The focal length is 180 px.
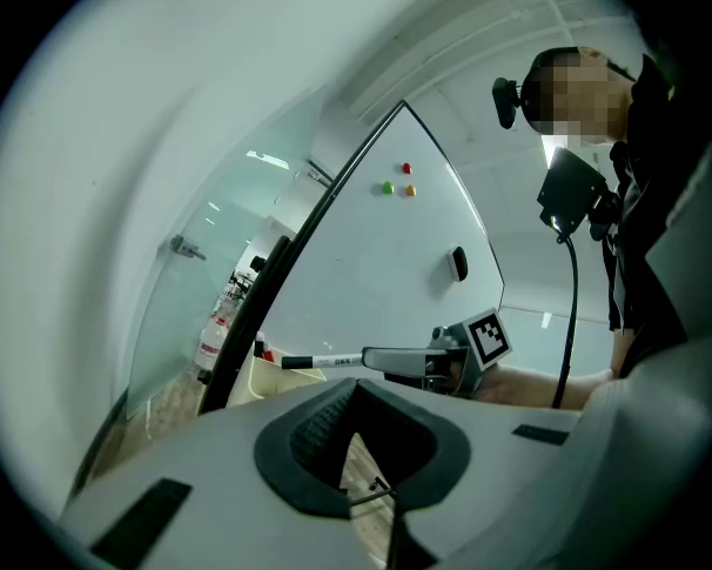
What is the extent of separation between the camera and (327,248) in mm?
307

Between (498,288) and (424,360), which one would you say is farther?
(498,288)

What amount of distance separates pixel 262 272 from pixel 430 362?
0.846ft

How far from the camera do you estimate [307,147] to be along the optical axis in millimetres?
1447

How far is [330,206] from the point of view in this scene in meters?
0.303

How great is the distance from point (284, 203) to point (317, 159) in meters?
0.910

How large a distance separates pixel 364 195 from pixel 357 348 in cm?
31.8

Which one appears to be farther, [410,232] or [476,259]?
[476,259]

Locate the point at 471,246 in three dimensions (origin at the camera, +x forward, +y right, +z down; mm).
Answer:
(634, 464, -158)

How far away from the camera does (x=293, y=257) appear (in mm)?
271

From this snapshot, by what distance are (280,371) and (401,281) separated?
12.47 inches

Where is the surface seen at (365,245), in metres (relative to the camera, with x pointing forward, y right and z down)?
(0.352, 0.020, -0.081)

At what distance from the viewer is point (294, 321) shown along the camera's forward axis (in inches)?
11.21

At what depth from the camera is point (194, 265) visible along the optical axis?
0.800m

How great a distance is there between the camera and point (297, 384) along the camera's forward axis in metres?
0.239

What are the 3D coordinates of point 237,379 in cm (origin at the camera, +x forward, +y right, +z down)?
(21.6, -17.6, 14.0)

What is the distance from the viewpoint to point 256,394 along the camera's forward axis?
0.679 feet

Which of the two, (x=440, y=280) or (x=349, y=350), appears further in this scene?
(x=440, y=280)

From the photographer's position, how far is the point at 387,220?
0.378 meters

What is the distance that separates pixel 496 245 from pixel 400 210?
12.494 ft

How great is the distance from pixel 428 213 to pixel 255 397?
0.542 m

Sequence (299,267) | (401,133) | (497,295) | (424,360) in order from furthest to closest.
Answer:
(497,295)
(401,133)
(299,267)
(424,360)

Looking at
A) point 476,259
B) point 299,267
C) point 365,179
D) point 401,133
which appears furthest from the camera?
point 476,259
